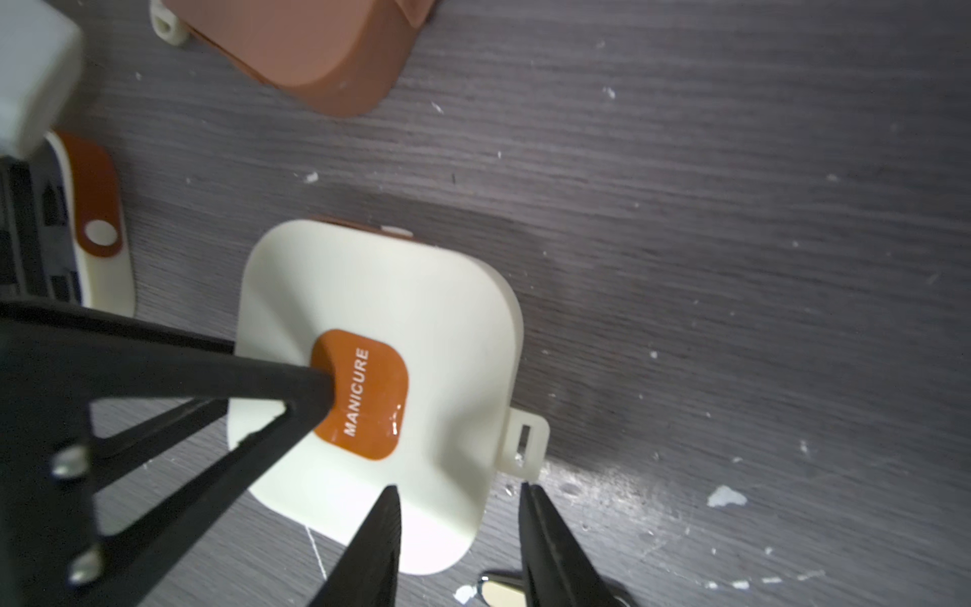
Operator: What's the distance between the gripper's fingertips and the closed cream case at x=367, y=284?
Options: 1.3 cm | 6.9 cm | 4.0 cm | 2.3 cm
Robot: 6.9 cm
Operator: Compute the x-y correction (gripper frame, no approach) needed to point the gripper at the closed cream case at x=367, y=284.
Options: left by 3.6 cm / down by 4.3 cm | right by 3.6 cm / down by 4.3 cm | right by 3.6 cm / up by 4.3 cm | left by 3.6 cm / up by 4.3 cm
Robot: left by 3.6 cm / up by 4.3 cm
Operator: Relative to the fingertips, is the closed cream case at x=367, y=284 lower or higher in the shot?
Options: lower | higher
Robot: higher
